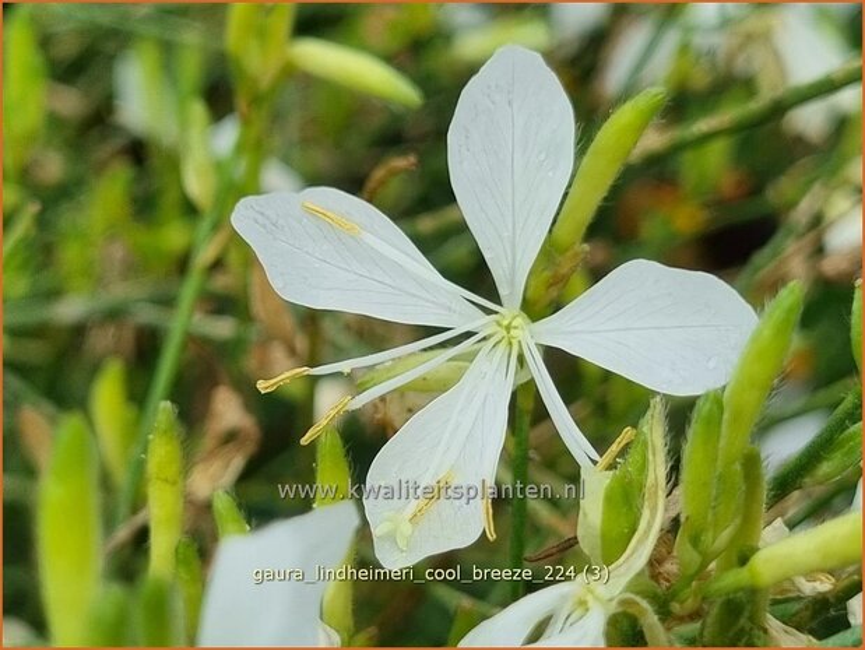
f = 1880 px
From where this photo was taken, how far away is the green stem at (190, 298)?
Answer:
0.124 meters
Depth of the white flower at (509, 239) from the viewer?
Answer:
0.103 meters
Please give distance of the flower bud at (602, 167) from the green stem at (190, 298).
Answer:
0.036 meters
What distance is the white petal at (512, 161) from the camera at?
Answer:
0.102 meters
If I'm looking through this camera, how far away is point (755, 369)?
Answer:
0.091 meters
